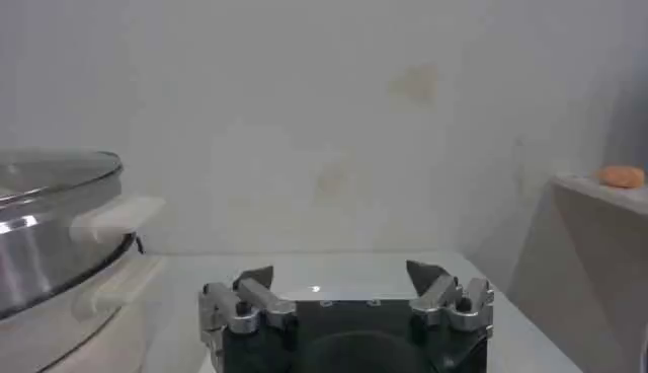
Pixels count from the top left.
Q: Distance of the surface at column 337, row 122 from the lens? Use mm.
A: Roughly 452 mm from the viewpoint.
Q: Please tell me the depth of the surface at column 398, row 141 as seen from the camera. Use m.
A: The surface at column 398, row 141 sits about 0.466 m away.
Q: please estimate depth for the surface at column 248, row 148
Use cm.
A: That's 44.5 cm.
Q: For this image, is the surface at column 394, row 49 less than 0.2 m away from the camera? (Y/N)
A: N.
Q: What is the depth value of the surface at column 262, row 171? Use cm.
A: I'd estimate 45.1 cm.
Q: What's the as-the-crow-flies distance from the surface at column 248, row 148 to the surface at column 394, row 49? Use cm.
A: Around 23.5 cm, point to point.
